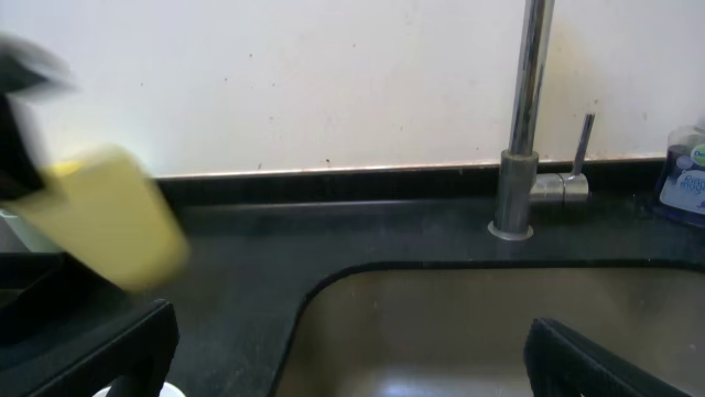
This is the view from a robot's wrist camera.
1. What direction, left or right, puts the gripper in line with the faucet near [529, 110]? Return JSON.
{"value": "right"}
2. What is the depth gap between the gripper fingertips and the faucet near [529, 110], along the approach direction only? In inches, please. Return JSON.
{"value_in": 12.3}
